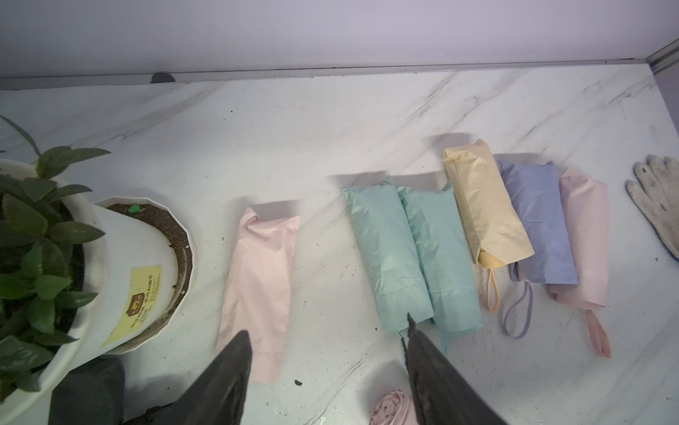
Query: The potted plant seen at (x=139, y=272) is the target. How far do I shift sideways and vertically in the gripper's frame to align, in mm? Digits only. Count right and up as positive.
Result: (-177, -58)
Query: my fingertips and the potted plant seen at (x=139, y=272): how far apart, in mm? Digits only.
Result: 215
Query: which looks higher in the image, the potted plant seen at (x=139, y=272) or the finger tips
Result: the potted plant seen at (x=139, y=272)
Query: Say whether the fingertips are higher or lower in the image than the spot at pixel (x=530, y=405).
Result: higher
